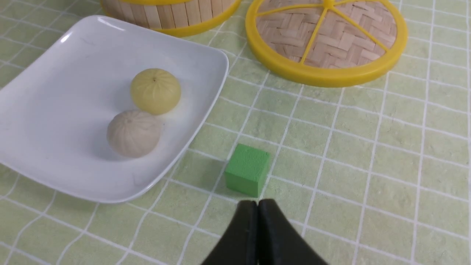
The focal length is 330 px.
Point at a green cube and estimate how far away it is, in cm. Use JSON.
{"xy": [245, 171], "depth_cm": 31.2}
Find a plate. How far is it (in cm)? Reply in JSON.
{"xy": [63, 100], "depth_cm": 40.4}
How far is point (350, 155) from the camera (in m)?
0.362
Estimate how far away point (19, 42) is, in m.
0.473
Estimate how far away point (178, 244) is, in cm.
30.7
